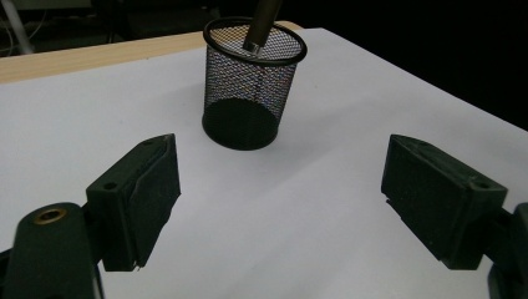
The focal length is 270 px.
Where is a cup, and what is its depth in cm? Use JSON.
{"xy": [248, 77], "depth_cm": 21.6}
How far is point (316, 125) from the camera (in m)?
0.33
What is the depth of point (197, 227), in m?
0.20
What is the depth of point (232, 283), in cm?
18.0
